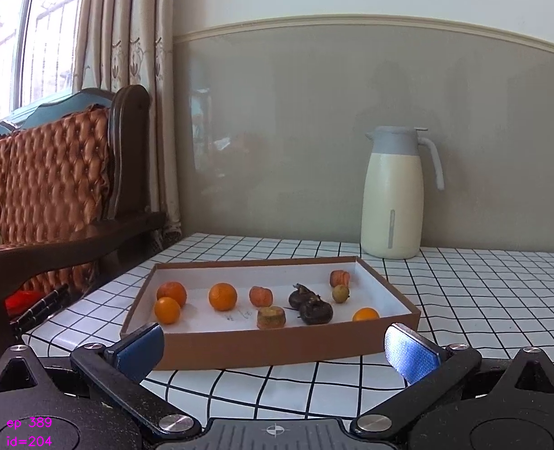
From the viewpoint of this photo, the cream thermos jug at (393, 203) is 64.7 centimeters away.
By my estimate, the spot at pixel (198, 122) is 86.0 centimeters from the camera.
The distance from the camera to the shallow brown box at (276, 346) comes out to 33.1 centimeters.
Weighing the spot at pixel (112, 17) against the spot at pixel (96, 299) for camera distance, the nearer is the spot at pixel (96, 299).
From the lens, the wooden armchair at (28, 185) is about 78.7 centimeters away.
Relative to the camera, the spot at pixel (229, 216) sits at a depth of 89.1 centimeters.
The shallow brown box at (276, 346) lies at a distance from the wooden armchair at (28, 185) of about 89.1 centimeters.
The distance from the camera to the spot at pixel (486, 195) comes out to 72.0 centimeters.
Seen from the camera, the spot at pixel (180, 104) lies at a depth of 86.1 centimeters.
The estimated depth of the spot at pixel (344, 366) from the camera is 33.3 centimeters.
